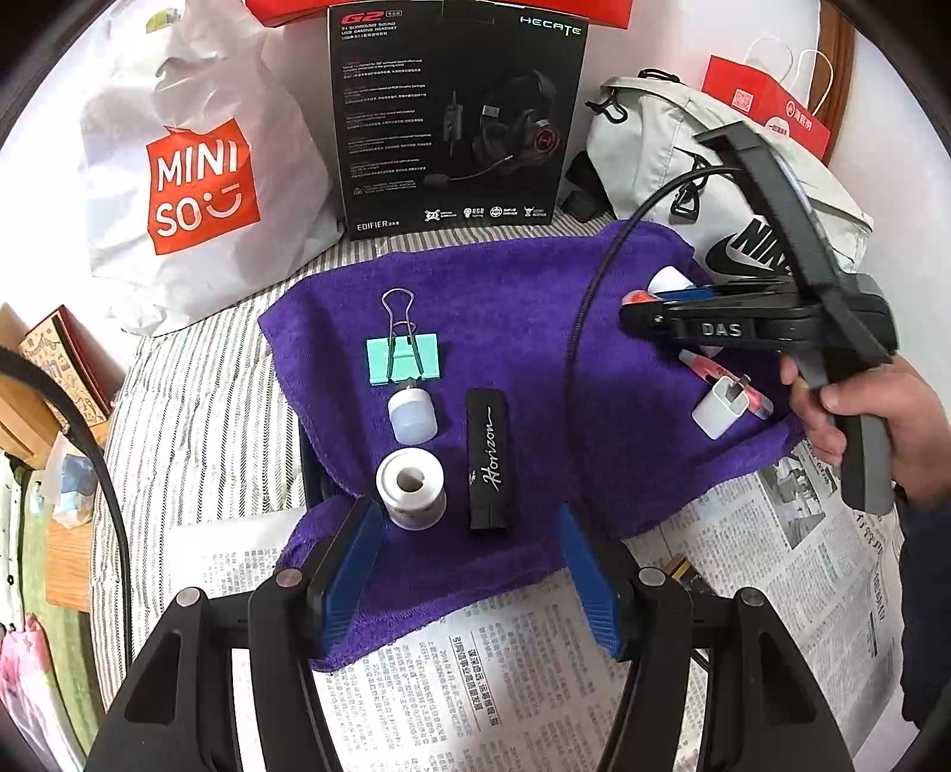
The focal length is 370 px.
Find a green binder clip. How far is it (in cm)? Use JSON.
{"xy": [403, 357], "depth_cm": 20.8}
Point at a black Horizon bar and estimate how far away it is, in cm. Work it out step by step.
Location: (488, 459)
Endpoints: (468, 460), (511, 459)
Span in the image = sqrt((511 - 468)**2 + (460 - 459)**2) = 43 px
Actual span ~ 2.1 cm
Distance = focal length * actual span / span in the image = 370 * 2.1 / 43 = 18.1 cm
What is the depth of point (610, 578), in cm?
7.5
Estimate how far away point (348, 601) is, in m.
0.077
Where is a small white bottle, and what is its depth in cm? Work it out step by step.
Location: (412, 414)
Endpoints: (391, 423), (434, 410)
Span in the image = sqrt((434 - 391)**2 + (423 - 410)**2) = 45 px
Actual span ~ 2.3 cm
Distance = focal length * actual span / span in the image = 370 * 2.3 / 45 = 18.9 cm
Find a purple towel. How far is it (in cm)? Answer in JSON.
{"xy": [510, 303], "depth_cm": 25.7}
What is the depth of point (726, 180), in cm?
22.6
